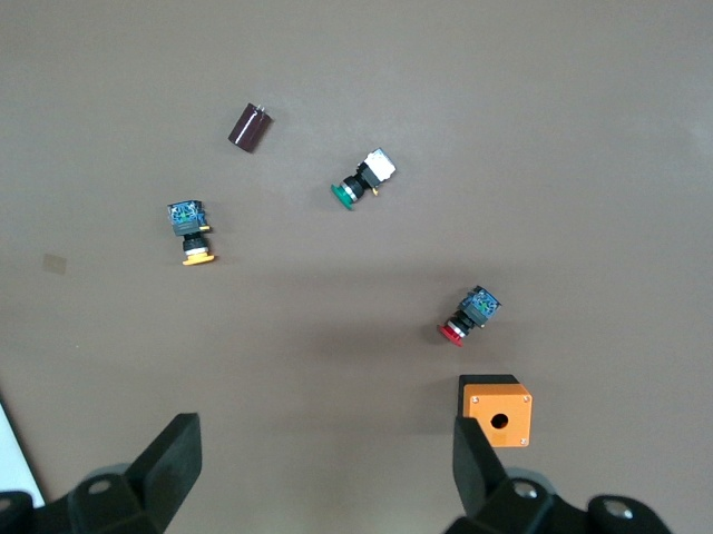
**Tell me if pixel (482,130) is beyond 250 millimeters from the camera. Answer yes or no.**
yes

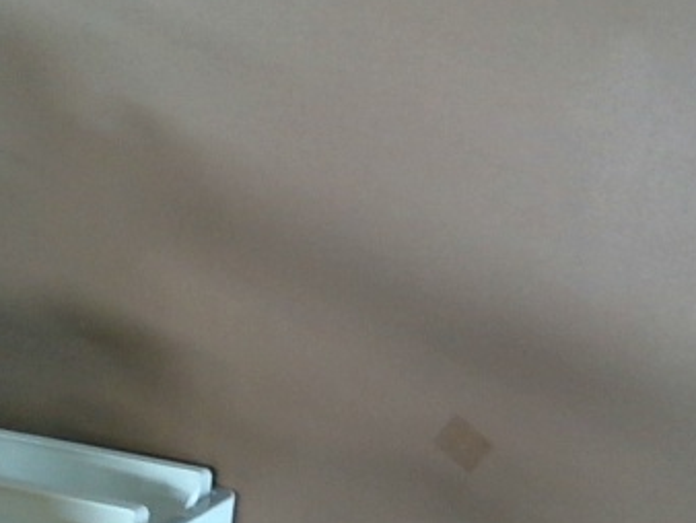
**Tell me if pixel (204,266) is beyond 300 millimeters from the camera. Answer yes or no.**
yes

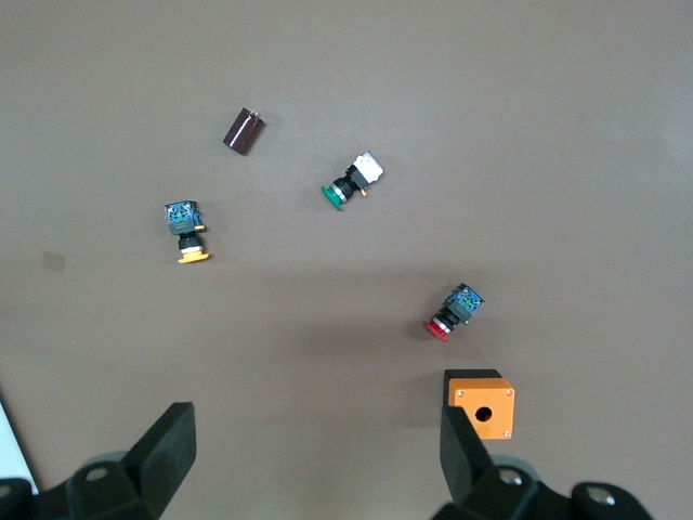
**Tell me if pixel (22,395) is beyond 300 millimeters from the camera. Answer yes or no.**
yes

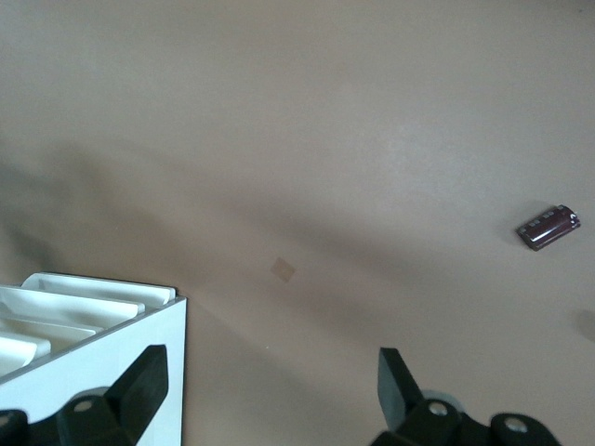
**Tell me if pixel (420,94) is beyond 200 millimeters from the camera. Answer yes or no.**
yes

